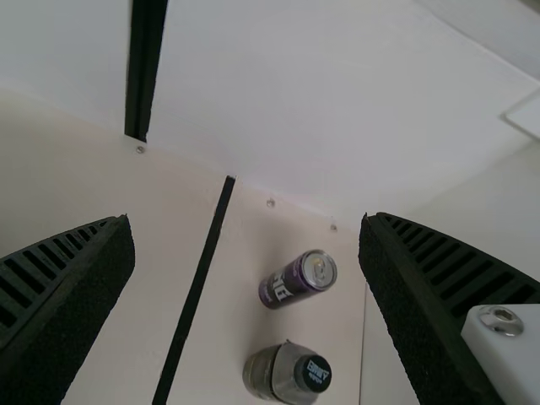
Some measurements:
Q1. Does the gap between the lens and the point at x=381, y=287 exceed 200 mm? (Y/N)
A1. N

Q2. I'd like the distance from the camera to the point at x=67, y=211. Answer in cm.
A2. 49.0 cm or so.

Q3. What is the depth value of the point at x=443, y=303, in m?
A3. Estimated at 0.072 m.

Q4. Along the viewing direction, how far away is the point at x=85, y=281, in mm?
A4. Approximately 82 mm.

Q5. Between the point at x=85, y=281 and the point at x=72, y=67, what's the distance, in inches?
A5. About 20.2 in.

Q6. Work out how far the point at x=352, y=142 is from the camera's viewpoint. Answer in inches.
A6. I'd say 19.8 in.

